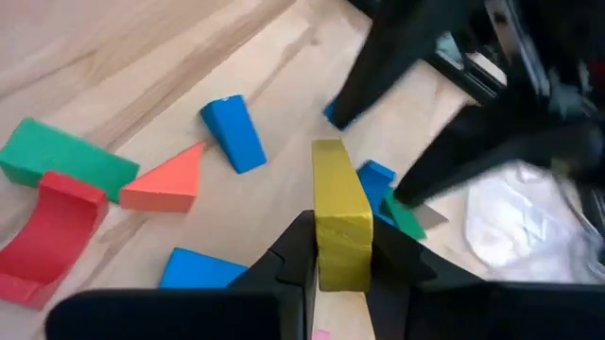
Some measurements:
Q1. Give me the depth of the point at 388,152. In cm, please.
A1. The point at 388,152 sits about 33.7cm away.

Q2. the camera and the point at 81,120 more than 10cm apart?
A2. yes

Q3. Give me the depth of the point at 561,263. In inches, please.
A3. It's 14.9in away.

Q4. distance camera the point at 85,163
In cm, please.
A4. The depth is 18.1cm.

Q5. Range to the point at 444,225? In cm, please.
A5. Looks like 31.9cm.

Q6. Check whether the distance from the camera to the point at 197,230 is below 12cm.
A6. no

